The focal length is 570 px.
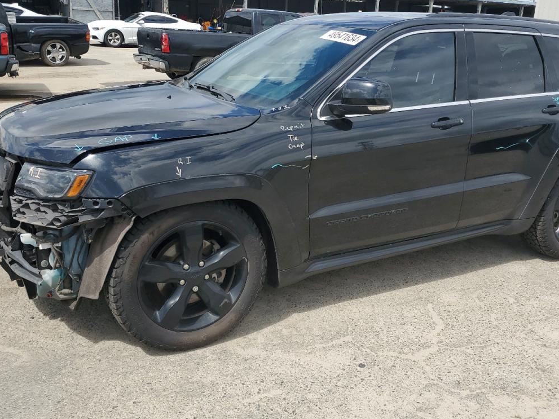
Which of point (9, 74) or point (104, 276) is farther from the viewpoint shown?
point (9, 74)

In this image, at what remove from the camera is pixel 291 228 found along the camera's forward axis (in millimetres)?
3256

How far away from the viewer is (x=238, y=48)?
14.4 ft

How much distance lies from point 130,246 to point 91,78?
12830 millimetres

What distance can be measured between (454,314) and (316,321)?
2.99 ft

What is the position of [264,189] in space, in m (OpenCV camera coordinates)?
(-0.08, -0.11, 3.09)

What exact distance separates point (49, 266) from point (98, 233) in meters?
0.37

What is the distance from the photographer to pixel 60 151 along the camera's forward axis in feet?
9.13

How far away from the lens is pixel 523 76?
4036 millimetres

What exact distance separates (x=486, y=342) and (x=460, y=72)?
1.74m

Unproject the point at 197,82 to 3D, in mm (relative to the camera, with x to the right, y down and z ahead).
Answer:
(-585, -913, 4080)

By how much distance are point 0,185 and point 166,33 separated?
31.7 feet

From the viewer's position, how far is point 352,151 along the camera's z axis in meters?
3.33

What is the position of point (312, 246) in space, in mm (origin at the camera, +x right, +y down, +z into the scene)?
(194, 215, 3382)

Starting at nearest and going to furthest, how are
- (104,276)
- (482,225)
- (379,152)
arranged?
(104,276) < (379,152) < (482,225)

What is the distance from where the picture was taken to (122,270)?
9.39 ft

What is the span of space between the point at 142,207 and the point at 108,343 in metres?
0.93

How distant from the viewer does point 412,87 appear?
11.8 feet

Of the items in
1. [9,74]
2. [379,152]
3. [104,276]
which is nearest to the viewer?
[104,276]

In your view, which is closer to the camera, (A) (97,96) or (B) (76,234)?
(B) (76,234)

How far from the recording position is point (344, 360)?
3.15m

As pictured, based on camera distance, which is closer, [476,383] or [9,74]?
[476,383]

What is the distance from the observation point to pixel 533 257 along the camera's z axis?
15.3 feet
